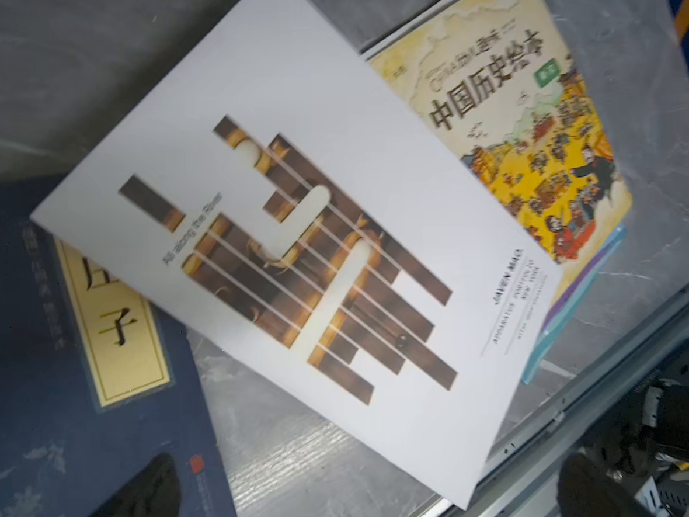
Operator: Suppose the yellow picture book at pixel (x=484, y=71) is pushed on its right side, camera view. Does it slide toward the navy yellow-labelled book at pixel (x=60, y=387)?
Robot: yes
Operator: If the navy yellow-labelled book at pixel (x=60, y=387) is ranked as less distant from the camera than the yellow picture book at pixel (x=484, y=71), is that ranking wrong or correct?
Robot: correct
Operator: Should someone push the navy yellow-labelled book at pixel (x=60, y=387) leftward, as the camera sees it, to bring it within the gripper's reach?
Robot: no
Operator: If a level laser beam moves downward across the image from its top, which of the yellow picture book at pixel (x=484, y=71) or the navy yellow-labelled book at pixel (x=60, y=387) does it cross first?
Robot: the yellow picture book
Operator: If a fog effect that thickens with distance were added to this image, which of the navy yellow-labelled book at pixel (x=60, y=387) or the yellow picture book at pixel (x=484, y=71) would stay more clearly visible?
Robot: the navy yellow-labelled book
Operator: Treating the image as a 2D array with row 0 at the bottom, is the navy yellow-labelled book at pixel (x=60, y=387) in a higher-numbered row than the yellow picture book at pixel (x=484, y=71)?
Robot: no
